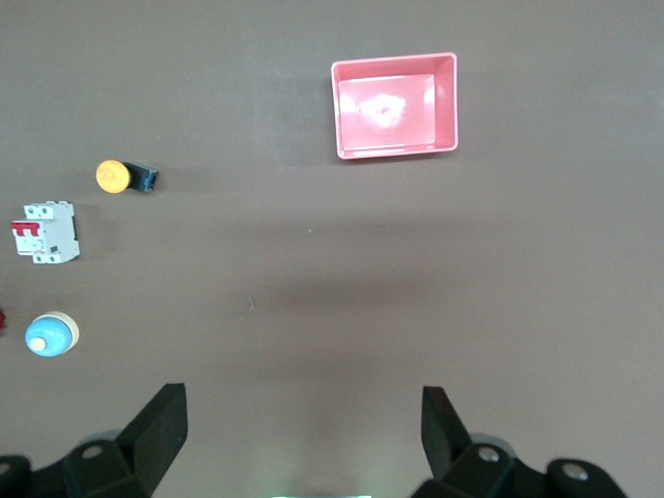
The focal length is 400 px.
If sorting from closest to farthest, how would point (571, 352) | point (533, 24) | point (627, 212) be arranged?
point (533, 24)
point (627, 212)
point (571, 352)

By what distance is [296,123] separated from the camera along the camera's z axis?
537 millimetres

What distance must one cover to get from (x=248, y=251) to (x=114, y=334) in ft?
0.799

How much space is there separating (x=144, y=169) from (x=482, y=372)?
0.571 metres

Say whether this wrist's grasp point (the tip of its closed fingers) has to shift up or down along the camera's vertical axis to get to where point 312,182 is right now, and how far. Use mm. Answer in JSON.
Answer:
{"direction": "up", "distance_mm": 154}

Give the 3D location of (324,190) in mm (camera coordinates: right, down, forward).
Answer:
(-14, -83, 557)

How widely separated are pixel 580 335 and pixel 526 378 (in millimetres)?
104

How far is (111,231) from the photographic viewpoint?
0.565 meters

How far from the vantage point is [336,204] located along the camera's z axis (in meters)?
0.561

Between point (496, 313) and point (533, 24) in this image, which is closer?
point (533, 24)

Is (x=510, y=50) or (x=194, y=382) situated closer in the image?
(x=510, y=50)

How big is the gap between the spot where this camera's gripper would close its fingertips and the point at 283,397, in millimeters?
496

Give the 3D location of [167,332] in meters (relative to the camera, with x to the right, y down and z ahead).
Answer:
(-0.250, 0.123, 0.599)

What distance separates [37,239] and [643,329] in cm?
86.4

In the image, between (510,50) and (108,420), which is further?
(108,420)

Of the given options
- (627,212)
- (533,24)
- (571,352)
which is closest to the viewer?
(533,24)

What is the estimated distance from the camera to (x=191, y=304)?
0.590 meters

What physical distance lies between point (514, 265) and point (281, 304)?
345mm

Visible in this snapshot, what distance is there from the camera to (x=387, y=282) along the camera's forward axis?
58.7 cm

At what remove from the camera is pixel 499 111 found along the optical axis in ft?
1.762

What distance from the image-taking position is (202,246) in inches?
22.48

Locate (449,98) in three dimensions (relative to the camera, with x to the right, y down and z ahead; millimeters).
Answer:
(139, -184, 482)

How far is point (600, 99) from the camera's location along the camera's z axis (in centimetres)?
53.4

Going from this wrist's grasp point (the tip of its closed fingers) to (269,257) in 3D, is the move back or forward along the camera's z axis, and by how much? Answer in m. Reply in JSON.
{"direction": "forward", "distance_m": 0.412}

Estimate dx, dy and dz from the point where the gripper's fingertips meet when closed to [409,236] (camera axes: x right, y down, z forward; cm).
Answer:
(11.7, -8.0, 40.8)

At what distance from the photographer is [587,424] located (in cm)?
64.4

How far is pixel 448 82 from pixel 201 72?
31.4 centimetres
